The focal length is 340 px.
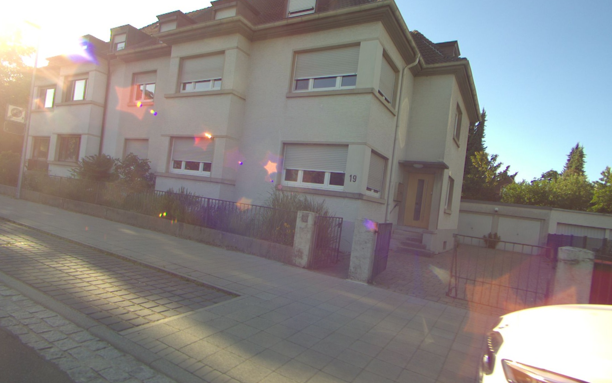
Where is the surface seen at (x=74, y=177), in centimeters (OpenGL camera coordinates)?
(-1030, 59, -1520)

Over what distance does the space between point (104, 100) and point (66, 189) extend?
605cm

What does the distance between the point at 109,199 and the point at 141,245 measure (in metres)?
6.00

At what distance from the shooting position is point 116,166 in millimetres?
13901

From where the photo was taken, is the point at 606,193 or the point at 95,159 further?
the point at 606,193

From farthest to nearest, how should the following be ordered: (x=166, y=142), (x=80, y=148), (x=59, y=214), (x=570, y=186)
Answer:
(x=570, y=186) → (x=80, y=148) → (x=166, y=142) → (x=59, y=214)

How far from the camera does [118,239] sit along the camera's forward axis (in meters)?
8.27

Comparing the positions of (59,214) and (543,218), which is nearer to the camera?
(59,214)

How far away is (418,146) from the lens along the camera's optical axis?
13.6 metres

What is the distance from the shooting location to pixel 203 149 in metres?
12.7

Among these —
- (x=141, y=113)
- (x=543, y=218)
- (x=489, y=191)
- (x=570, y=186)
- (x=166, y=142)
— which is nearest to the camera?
(x=166, y=142)

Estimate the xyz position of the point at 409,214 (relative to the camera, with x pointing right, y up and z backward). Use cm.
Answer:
(419, -89, -1378)

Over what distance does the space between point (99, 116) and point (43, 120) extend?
667 cm

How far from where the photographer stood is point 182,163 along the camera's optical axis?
13240 millimetres

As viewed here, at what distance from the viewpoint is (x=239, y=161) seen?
41.0 feet

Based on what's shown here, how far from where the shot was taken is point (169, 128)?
13521 mm

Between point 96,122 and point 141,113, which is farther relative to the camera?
point 96,122

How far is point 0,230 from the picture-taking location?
8.00 metres

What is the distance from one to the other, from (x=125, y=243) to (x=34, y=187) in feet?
33.3

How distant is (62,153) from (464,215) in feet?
79.4

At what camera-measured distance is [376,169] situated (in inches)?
450

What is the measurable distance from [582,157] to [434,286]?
55.2 meters

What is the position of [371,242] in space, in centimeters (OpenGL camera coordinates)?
(127, -96, -662)
